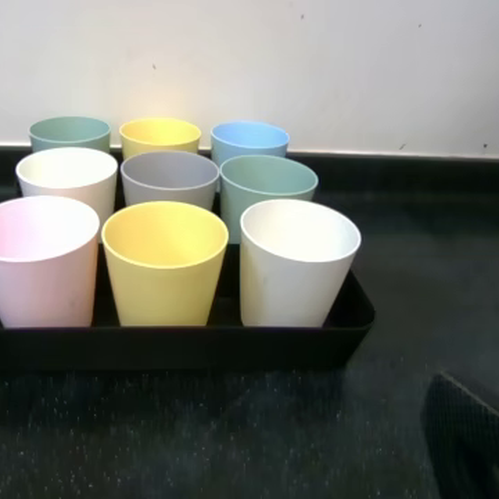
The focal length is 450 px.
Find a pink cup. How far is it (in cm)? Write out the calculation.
Pixel: (32, 236)
Opposite edges: (32, 197), (32, 326)
Apparent size = 326 - 197 = 129 px
Physical size ≈ 8.2 cm
Depth = focal length * physical size / apparent size = 450 * 8.2 / 129 = 28.6 cm
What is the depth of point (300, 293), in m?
0.264
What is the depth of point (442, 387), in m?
0.089
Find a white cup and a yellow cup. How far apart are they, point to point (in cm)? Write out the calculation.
White cup: pixel (300, 244), depth ≈ 31.0 cm
Yellow cup: pixel (164, 236), depth ≈ 29.9 cm
Difference across the image ≈ 9.3 cm
Depth difference = 31.0 - 29.9 = 1.1 cm
Straight-line distance = sqrt(difference across the image^2 + depth difference^2) = sqrt(9.3^2 + 1.1^2) = 9.4 cm
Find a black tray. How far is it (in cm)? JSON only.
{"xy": [106, 347], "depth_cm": 27.1}
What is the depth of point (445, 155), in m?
0.516
